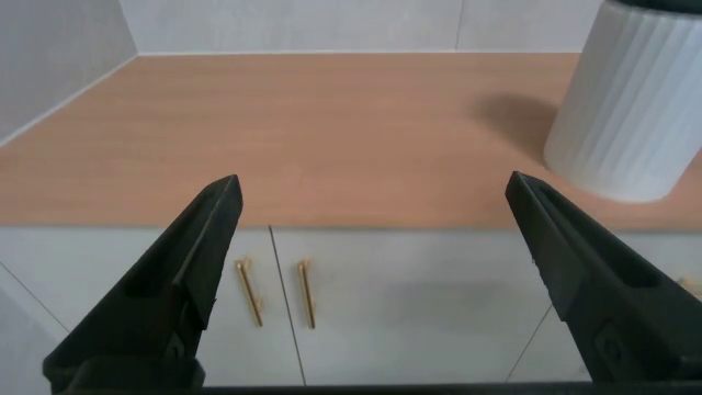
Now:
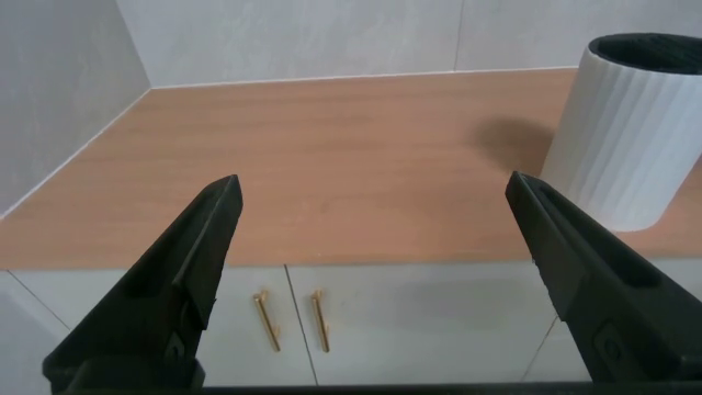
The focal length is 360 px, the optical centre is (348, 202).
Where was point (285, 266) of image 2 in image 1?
[270, 228]
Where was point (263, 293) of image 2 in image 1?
[246, 260]
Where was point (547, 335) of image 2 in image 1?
[544, 318]
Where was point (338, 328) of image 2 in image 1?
[325, 303]
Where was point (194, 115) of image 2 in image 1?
[182, 81]
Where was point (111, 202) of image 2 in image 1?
[85, 160]
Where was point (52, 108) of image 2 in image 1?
[25, 60]
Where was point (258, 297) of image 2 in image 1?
[240, 264]
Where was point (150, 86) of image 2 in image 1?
[137, 52]
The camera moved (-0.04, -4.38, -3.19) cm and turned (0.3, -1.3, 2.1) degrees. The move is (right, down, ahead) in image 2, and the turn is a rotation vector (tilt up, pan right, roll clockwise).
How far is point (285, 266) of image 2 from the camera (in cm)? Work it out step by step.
In image 1: (270, 228)
Lens distortion: small
Corrected for the turn = (270, 228) rotated by (-0.3, 1.3, -2.1) degrees = (280, 232)
Disparity in y = 232 - 266 = -34 px
Pixels from centre = 232 - 202 = 30 px
Depth = (focal length * move down - pixels from centre * move ahead) / disparity = (360 * (-4.38) - 30 * (-3.19)) / (-34) = (-1576.8 - (-95.7)) / (-34) = -1481.1 / (-34) = 43.6 cm
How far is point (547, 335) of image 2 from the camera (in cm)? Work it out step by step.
In image 1: (544, 318)
Lens distortion: small
Corrected for the turn = (544, 318) rotated by (-0.3, 1.3, -2.1) degrees = (559, 314)
Disparity in y = 314 - 335 = -21 px
Pixels from centre = 314 - 202 = 112 px
Depth = (focal length * move down - pixels from centre * move ahead) / disparity = (360 * (-4.38) - 112 * (-3.19)) / (-21) = (-1576.8 - (-357.28)) / (-21) = -1219.52 / (-21) = 58.1 cm
